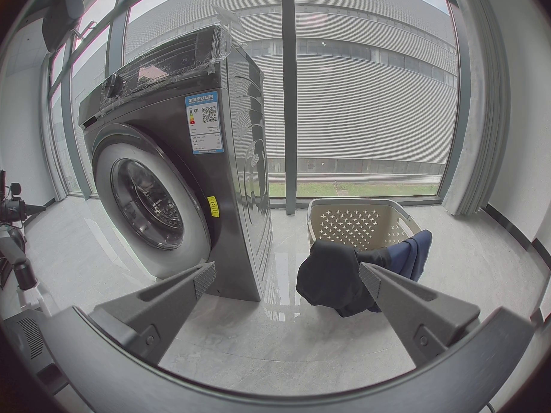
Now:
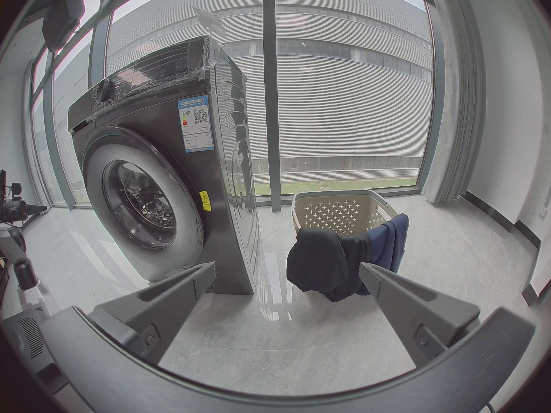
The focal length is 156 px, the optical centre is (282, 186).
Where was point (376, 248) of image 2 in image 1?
[395, 266]
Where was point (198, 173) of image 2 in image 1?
[207, 175]
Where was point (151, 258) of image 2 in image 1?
[158, 257]
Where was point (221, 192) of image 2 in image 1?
[230, 195]
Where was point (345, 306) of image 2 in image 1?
[354, 323]
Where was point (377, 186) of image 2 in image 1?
[396, 193]
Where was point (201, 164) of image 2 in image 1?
[210, 164]
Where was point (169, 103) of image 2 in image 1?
[176, 99]
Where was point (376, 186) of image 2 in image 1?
[395, 193]
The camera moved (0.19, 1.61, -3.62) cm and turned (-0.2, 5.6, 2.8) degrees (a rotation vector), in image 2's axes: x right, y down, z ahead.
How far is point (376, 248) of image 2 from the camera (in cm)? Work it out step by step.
Match in image 1: (395, 266)
Lens distortion: too large to triangulate
Depth ≈ 42.0 cm
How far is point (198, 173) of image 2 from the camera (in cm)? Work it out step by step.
Match in image 1: (207, 175)
Lens distortion: too large to triangulate
Depth ≈ 31.7 cm
